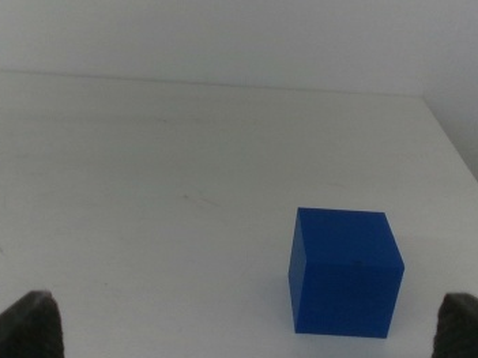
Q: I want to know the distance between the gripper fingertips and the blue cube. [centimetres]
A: 20.6
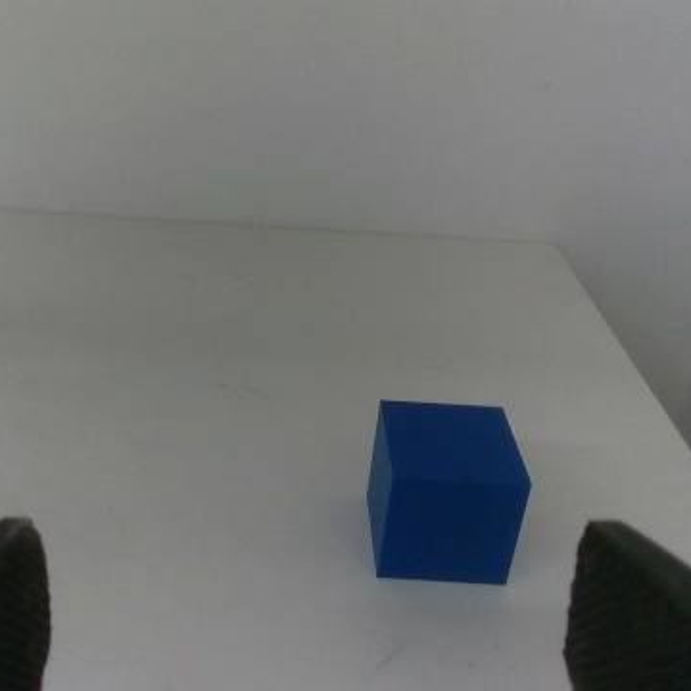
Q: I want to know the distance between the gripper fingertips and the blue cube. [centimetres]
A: 20.6
